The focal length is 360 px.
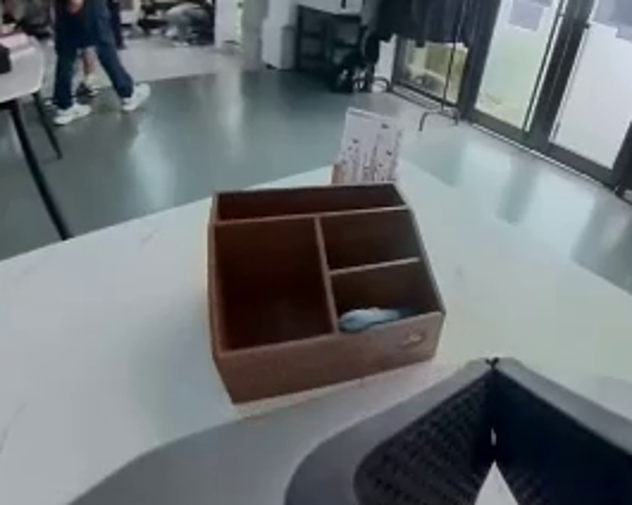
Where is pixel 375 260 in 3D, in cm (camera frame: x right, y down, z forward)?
(6.2, 1.0, 39.7)

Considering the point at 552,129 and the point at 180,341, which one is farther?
the point at 552,129

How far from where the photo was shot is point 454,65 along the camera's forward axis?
2834mm

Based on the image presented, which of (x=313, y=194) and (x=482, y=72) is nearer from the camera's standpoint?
(x=313, y=194)

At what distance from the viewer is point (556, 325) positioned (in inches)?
14.37

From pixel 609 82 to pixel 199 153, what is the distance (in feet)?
9.504

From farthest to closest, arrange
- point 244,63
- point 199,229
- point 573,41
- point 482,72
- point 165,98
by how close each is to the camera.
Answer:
1. point 244,63
2. point 165,98
3. point 482,72
4. point 573,41
5. point 199,229

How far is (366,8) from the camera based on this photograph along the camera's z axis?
2.797 meters

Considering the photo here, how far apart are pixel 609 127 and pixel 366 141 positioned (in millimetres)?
2537

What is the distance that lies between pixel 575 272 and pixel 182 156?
237.2 centimetres

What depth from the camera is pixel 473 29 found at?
7.809 ft

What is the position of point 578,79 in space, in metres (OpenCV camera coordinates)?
(1.850, -1.287, 1.967)

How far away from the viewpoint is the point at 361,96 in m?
3.357

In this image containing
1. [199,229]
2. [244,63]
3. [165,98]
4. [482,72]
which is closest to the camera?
[199,229]

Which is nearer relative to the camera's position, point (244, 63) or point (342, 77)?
point (342, 77)

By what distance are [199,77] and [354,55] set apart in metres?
1.642

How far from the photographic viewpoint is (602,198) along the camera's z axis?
1981 millimetres

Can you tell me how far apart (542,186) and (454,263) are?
85.21 inches

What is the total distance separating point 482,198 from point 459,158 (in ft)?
1.804

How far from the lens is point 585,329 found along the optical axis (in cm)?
35.3

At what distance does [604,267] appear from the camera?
58.73 inches

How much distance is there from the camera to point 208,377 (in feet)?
1.179

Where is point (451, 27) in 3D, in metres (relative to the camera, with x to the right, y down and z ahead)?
(0.917, -1.741, 2.315)
